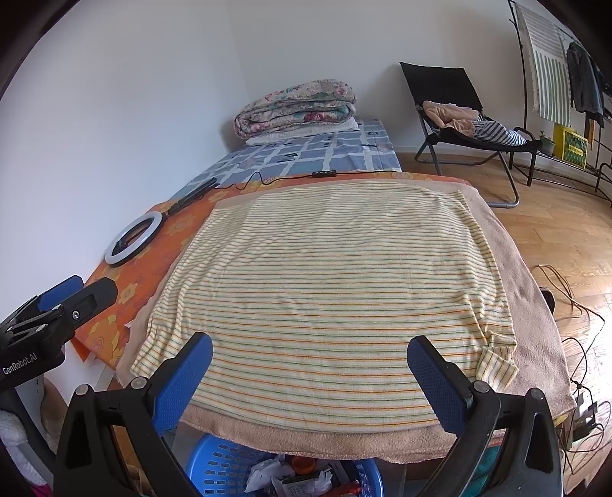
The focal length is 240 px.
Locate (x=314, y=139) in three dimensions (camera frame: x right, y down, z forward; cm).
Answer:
(3.4, -65.6, 109.5)

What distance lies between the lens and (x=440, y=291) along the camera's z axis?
26.6 centimetres

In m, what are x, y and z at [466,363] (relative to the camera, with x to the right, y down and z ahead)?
(0.170, 0.104, 0.194)

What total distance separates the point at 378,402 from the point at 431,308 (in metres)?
0.126

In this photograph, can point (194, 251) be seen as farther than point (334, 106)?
No

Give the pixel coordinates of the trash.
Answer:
(275, 473)

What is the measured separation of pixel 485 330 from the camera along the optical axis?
0.678ft

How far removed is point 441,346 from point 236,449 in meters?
0.328

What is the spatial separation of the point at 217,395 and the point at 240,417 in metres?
0.041

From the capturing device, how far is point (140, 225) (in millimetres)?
632

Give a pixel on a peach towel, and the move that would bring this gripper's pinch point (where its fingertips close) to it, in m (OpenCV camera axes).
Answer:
[344, 439], offset (0.033, 0.123, 0.042)

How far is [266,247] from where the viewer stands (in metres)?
0.388

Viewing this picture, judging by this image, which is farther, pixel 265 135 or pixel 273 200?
pixel 265 135

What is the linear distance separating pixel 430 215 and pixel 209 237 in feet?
1.428

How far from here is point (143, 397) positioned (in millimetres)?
56

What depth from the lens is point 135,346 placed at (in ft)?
0.945

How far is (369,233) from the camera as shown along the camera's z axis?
368 mm

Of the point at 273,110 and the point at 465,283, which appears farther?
the point at 273,110

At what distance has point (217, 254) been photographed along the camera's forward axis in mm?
403
